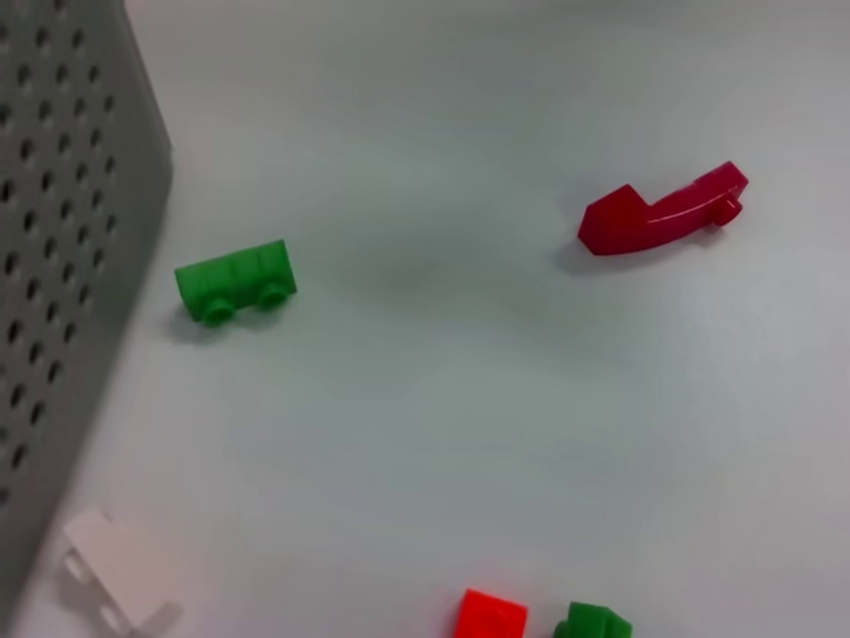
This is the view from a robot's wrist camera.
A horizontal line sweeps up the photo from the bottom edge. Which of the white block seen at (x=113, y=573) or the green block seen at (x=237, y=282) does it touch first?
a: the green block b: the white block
b
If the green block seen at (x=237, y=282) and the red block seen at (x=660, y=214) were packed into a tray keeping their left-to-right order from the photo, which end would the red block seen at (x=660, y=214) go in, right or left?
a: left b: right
b
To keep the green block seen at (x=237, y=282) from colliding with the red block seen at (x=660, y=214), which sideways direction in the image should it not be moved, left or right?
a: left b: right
b
